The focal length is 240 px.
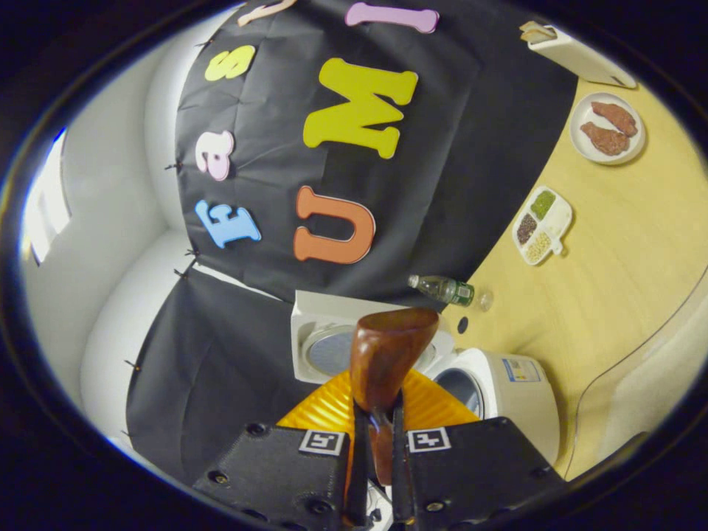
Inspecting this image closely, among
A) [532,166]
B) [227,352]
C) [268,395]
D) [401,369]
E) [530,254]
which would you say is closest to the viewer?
[401,369]

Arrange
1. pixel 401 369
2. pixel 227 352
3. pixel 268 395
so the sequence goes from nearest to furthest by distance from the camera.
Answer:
pixel 401 369
pixel 268 395
pixel 227 352

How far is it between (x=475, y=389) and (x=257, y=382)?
3.434ft

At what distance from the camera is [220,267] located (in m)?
1.051

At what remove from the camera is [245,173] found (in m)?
0.759

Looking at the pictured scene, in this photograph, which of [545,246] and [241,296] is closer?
[545,246]

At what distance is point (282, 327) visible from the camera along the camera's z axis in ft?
3.812

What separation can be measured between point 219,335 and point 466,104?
155.9cm

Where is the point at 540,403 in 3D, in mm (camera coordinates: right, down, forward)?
(225, 193, 174)

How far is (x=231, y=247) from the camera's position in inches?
37.99

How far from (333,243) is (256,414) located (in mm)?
933

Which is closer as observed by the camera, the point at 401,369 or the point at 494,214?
the point at 401,369

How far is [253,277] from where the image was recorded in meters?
1.032

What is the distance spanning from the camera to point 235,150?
70.8 centimetres

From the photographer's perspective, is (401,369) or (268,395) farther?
(268,395)

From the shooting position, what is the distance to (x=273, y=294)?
1062mm

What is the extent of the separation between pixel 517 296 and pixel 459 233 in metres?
0.367

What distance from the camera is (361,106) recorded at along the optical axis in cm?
57.0

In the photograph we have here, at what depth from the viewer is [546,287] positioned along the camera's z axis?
33.8 cm

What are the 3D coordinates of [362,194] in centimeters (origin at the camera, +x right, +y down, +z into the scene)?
(2.5, -26.1, 74.0)

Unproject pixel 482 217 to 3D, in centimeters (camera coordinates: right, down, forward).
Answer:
(41.9, -18.3, 68.6)

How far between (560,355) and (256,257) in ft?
3.455

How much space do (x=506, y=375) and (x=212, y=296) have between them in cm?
138.8
